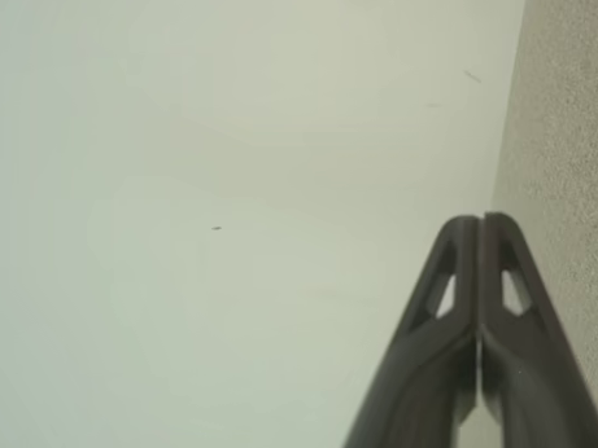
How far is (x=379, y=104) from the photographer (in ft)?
1.865

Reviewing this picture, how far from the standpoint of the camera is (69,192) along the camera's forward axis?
649 mm

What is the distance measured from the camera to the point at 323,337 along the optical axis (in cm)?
72.4

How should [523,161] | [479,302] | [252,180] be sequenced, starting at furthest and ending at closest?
1. [252,180]
2. [523,161]
3. [479,302]

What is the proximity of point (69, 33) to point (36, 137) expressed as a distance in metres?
0.103

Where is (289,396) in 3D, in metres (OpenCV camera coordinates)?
(-0.004, 0.193, 0.773)

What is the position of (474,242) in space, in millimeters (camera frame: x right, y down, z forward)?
(25, 3, 92)

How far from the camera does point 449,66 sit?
541 mm

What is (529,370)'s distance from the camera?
7.0 centimetres

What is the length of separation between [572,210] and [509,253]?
162 mm

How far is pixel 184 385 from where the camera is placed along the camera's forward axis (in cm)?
75.6

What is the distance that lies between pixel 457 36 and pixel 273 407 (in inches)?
18.28

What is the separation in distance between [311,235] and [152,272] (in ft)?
0.512

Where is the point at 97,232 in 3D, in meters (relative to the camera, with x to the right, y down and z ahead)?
(-0.175, 0.005, 0.671)

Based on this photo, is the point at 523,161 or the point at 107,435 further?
the point at 107,435

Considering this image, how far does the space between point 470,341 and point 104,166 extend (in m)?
0.586

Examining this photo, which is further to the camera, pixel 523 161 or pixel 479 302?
pixel 523 161

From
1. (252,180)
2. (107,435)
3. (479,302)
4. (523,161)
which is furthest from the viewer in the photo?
(107,435)

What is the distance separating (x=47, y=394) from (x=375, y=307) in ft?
1.166

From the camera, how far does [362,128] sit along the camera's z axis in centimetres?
58.4

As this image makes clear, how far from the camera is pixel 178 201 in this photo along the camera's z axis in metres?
0.644

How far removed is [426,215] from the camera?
2.062 feet

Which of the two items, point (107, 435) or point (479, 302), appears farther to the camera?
point (107, 435)
